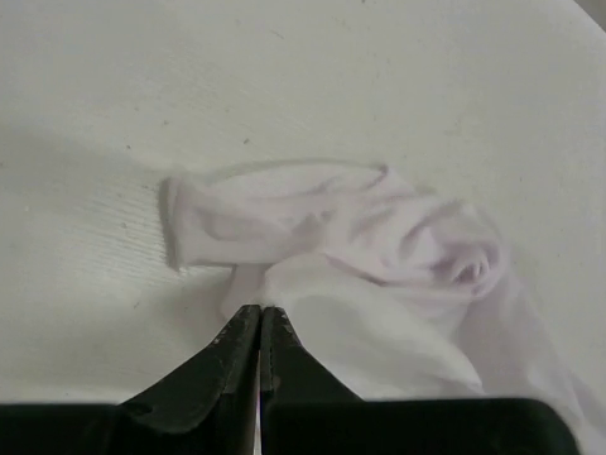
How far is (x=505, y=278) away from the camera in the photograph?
16.13 inches

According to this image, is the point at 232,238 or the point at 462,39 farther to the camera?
the point at 462,39

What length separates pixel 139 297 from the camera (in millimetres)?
272

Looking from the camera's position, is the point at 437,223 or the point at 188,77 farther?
the point at 437,223

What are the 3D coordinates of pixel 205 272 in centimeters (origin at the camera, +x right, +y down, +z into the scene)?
(-6.0, 2.8, 29.8)

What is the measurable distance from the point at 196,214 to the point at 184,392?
226 mm

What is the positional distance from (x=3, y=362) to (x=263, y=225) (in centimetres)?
16.4

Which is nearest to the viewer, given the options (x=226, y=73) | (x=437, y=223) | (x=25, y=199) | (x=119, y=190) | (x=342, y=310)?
(x=25, y=199)

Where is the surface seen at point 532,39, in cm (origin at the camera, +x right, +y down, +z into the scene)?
(24.8, -20.3, 56.1)

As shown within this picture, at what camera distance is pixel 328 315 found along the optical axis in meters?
0.299

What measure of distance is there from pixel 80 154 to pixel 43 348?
0.105 metres

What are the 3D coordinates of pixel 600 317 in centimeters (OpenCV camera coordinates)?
(33.3, 10.2, 56.0)

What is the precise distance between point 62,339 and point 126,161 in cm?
10.5

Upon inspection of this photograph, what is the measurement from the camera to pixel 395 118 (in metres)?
0.416

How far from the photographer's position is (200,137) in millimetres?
311

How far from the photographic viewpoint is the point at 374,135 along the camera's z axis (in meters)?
0.399

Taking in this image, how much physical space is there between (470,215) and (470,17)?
0.212 m

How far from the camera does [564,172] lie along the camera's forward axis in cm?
56.0

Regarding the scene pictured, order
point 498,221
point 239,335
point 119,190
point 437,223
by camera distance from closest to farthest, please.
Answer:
point 239,335 → point 119,190 → point 437,223 → point 498,221

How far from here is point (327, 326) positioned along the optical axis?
300 millimetres

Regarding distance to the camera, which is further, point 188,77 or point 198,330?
point 188,77

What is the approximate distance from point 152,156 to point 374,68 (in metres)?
0.208

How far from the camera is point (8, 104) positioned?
0.822 feet
